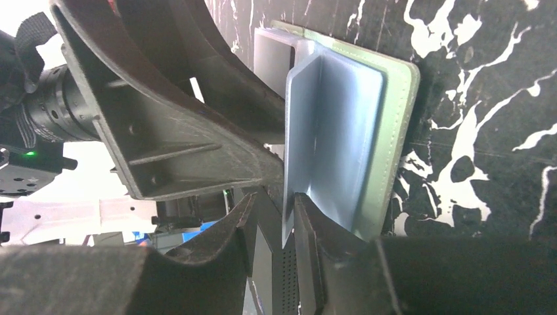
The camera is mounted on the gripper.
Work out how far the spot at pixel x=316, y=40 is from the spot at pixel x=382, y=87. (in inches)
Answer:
2.5 in
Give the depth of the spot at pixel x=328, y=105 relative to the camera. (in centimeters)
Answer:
14.2 cm
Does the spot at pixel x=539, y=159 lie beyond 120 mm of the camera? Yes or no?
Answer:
no
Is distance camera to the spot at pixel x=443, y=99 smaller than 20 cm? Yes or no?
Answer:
yes
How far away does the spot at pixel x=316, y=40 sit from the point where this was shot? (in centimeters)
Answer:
15.5 cm
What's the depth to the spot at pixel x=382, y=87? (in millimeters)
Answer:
107 mm
